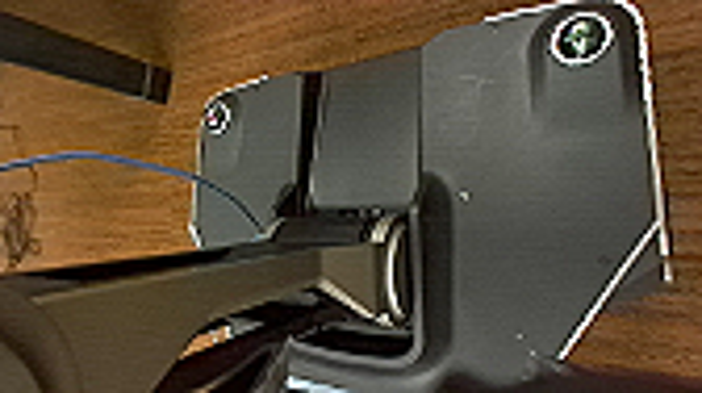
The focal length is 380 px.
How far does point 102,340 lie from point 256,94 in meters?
0.523

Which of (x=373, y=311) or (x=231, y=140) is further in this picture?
(x=231, y=140)

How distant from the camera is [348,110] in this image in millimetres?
584

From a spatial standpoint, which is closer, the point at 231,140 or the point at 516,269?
the point at 516,269

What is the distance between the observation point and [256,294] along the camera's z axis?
252 mm

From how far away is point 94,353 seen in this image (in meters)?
0.159

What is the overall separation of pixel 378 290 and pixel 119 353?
24.5 centimetres

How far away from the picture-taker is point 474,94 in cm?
44.8

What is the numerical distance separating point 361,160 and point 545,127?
0.799 feet

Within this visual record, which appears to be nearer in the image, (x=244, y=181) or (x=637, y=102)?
(x=637, y=102)

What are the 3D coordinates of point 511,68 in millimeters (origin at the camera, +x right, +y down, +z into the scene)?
(184, -146, 430)

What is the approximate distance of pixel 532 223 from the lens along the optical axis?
15.80 inches

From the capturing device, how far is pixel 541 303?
38.5 cm

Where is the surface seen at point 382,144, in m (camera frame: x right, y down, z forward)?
(0.046, -0.075, 0.540)

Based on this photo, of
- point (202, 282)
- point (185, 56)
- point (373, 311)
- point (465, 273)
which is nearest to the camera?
point (202, 282)

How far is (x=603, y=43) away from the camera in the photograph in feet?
1.254

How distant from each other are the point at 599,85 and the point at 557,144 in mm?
69

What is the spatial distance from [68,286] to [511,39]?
464mm

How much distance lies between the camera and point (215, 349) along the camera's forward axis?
24.9 cm

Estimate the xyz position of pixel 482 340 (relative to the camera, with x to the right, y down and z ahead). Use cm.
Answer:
(14.1, 15.4, 40.3)

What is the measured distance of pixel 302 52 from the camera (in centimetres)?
86.6

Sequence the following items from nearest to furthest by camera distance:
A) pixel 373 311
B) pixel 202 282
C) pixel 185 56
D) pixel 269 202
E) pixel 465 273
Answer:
pixel 202 282, pixel 373 311, pixel 465 273, pixel 269 202, pixel 185 56

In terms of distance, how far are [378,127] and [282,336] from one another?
34.6cm
